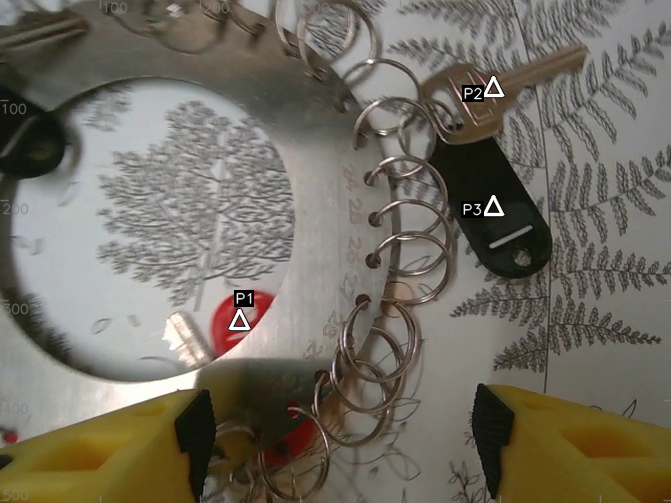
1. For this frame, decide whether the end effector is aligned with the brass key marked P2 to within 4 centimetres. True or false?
False
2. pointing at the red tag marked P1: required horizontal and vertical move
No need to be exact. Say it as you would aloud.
Left three centimetres; up zero centimetres
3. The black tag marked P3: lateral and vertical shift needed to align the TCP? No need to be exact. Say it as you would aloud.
Right four centimetres; up three centimetres
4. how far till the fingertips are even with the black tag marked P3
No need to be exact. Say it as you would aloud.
Four centimetres
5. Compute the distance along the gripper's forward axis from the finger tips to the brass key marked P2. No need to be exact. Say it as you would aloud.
Six centimetres
